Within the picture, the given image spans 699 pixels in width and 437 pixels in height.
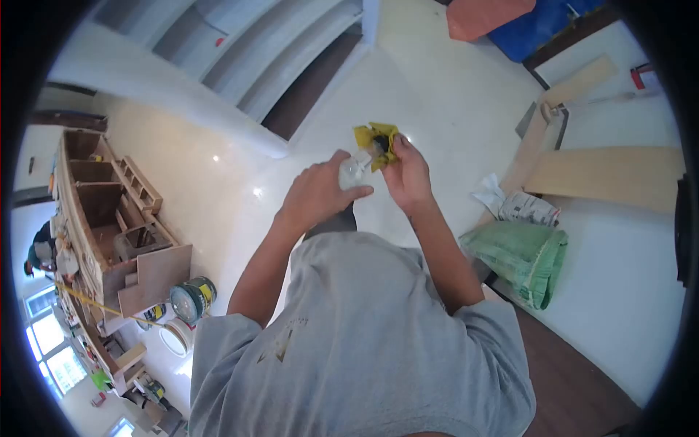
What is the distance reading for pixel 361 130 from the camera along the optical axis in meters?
0.373

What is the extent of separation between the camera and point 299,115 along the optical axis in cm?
117.2

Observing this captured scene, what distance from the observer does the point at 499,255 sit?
3.571ft

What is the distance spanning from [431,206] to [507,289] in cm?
116.3

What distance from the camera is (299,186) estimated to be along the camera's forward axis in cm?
33.6

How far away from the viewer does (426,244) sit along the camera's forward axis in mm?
384

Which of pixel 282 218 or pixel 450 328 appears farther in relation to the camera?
pixel 282 218

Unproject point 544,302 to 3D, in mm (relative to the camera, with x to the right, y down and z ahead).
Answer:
(953, 362, 756)

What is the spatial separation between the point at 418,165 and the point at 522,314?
44.84 inches

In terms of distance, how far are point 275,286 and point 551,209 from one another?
5.056 feet

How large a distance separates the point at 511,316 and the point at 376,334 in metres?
0.268

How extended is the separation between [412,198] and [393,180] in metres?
0.056

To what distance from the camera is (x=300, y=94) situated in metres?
1.047

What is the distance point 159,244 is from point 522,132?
117.38 inches

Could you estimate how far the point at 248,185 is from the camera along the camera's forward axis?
4.408 ft

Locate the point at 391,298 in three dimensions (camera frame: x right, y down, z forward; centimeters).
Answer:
(5.7, 10.1, 31.8)

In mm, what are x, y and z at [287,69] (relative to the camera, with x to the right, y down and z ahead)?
(-337, -827, 893)

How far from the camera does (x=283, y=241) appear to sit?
1.049 feet

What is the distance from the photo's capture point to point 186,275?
1.466 m
